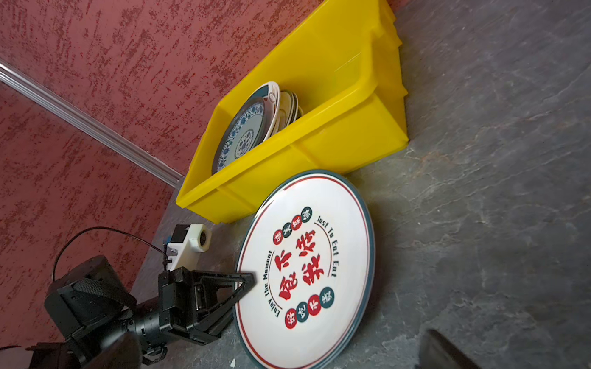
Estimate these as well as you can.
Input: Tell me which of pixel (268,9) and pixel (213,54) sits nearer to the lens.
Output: pixel (268,9)
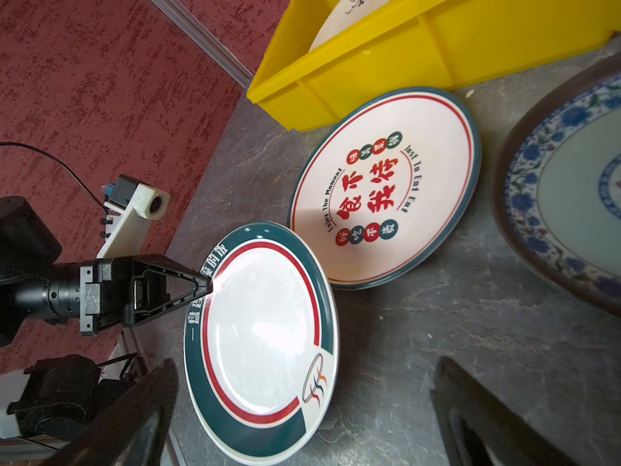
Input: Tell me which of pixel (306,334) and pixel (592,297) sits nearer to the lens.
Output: pixel (592,297)
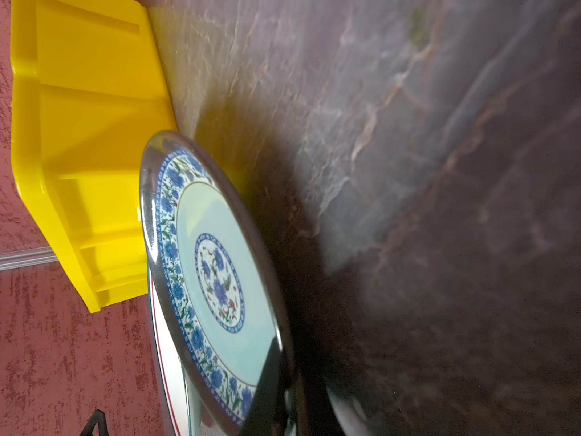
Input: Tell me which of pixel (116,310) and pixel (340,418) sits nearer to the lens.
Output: pixel (340,418)
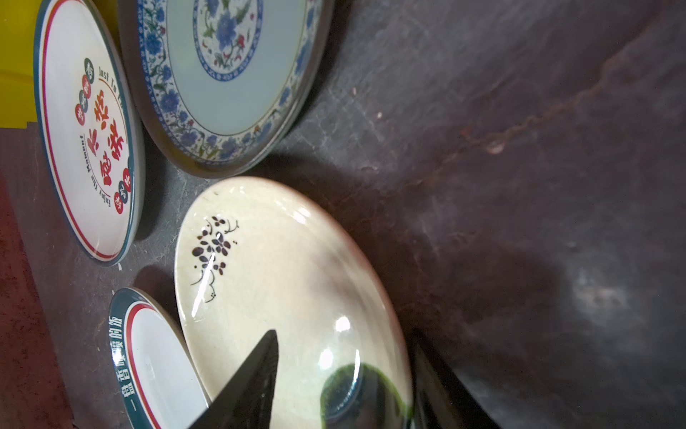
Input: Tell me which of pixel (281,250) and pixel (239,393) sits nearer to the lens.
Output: pixel (239,393)
